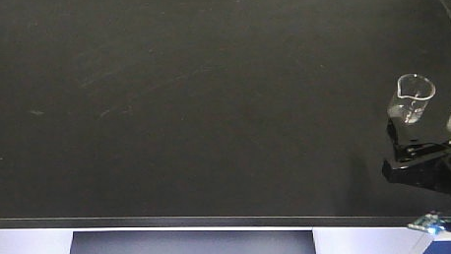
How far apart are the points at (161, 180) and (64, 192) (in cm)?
12.1
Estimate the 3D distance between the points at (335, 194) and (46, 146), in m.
0.384
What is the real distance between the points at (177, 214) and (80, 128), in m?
0.193
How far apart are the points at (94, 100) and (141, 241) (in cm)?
79.0
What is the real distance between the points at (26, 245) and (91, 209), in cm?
43.4
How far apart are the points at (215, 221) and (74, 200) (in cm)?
17.6
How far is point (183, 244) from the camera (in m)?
1.403
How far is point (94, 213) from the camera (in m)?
0.589
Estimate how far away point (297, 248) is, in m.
1.388
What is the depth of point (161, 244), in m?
1.408
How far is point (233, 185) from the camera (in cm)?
61.8
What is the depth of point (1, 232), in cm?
82.5
